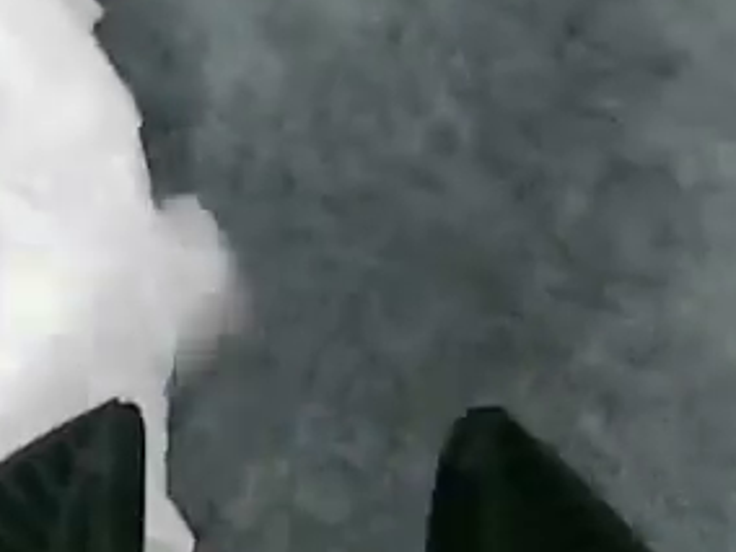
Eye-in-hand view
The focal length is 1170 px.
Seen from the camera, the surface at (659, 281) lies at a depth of 23 cm.
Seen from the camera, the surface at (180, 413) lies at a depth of 19 cm.
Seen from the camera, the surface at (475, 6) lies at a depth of 21 cm.
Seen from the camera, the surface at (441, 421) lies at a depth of 21 cm.
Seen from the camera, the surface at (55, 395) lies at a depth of 18 cm.
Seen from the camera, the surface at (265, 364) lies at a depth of 20 cm.
